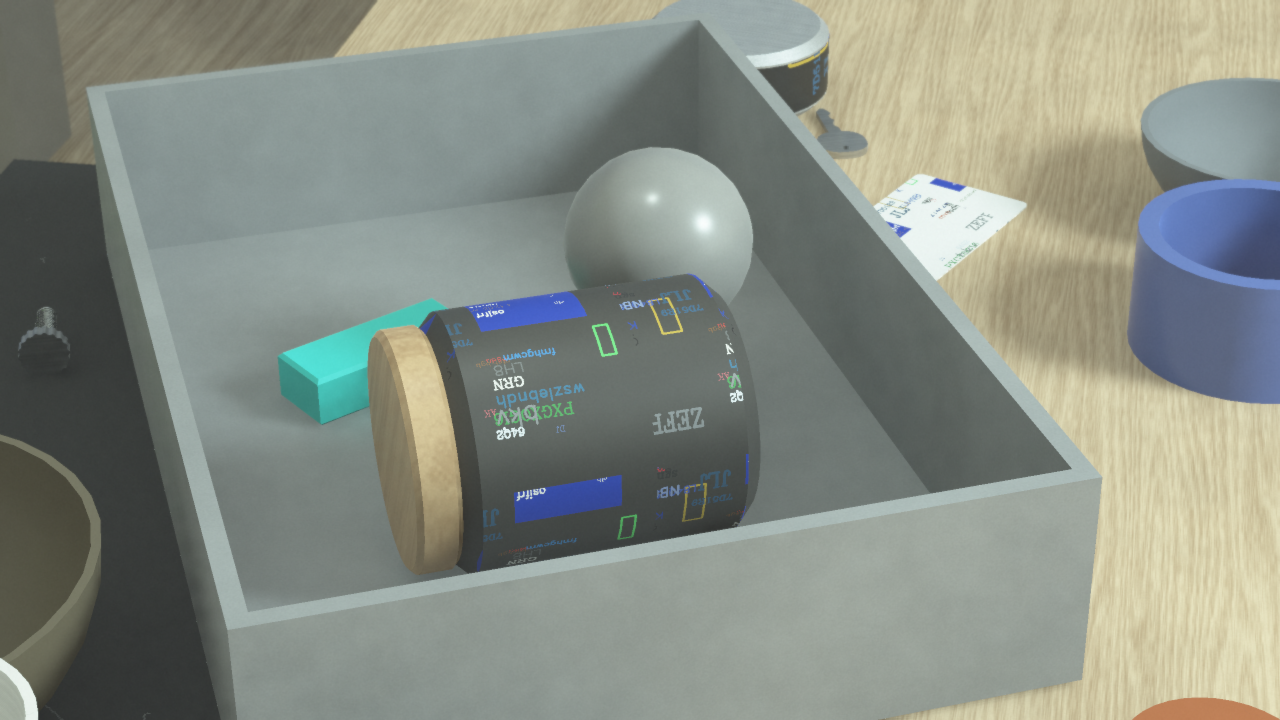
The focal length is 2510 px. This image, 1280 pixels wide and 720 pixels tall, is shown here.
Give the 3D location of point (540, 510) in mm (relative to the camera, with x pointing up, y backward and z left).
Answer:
(-47, -787, 31)

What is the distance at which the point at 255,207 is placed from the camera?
1.04m

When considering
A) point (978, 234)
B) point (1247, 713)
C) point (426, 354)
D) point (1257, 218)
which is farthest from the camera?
point (978, 234)

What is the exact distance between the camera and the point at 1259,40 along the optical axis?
1.23 metres

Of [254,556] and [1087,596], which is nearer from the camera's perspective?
[1087,596]

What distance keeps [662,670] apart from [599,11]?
59.7cm

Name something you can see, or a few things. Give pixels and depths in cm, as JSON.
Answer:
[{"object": "ball", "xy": [658, 223], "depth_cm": 85.5}, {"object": "jar", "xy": [563, 424], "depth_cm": 78.2}]

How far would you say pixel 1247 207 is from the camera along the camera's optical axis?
98.2 centimetres

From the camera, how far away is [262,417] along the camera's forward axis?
3.007 feet

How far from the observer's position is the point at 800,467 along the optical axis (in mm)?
885

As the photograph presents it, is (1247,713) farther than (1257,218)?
No

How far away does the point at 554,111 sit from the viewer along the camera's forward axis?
1055 mm

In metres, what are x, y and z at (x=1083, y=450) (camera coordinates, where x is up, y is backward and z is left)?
(-0.033, -0.903, -0.159)

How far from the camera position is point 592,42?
104.5 centimetres

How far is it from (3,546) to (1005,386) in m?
0.32

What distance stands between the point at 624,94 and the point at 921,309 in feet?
0.83

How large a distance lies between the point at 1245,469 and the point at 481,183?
0.35 meters

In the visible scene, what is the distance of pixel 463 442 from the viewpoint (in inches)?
30.61
